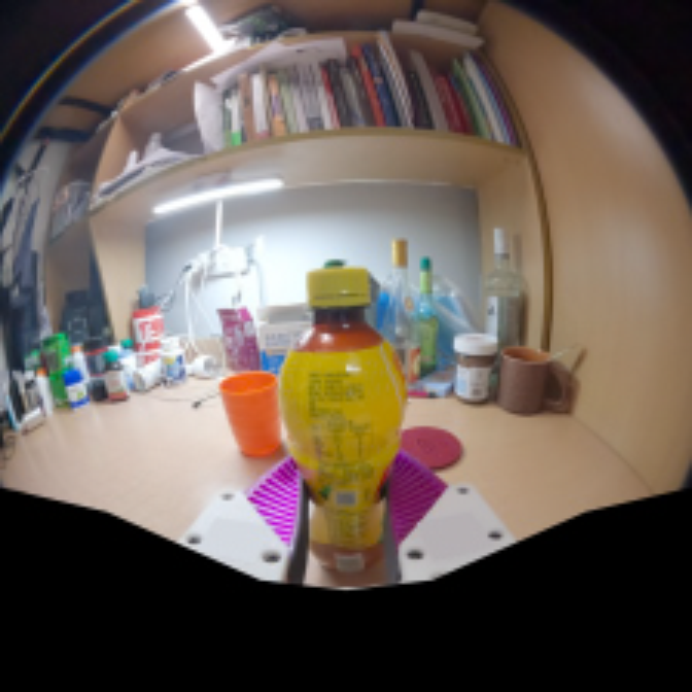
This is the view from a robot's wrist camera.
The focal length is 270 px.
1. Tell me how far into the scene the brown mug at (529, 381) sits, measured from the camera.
0.347 metres
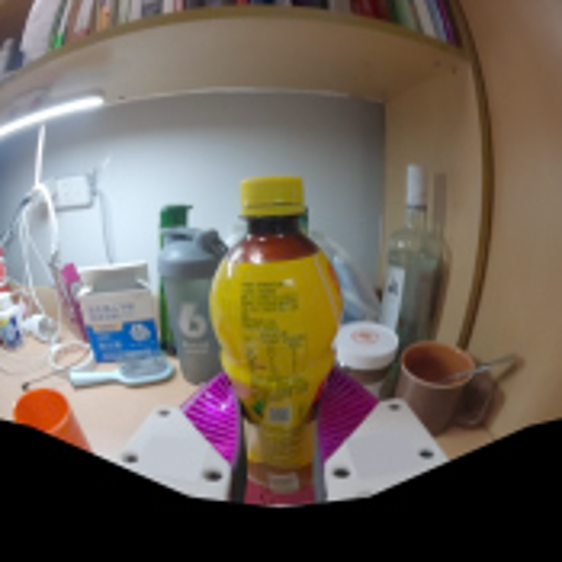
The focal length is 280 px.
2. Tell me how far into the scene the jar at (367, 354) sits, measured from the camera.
0.291 metres
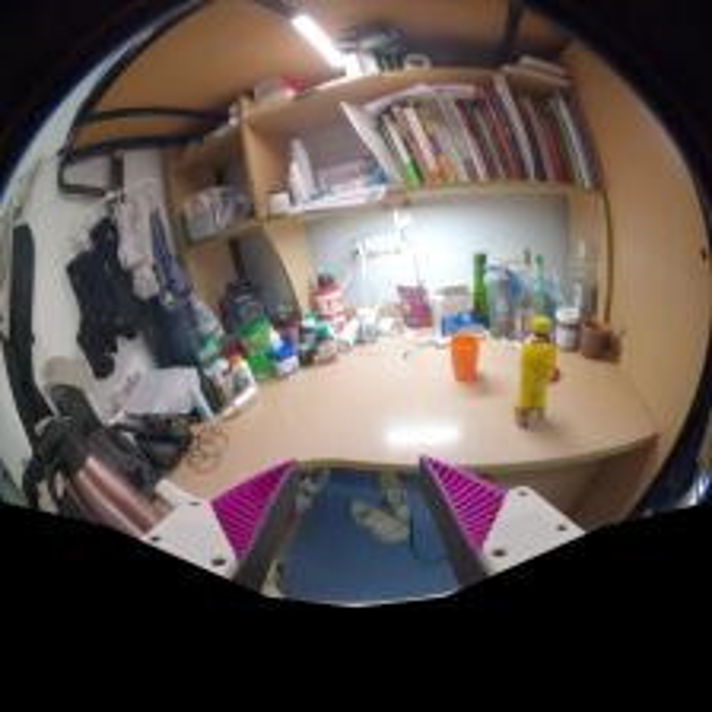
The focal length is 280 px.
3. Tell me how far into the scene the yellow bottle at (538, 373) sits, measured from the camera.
0.394 metres
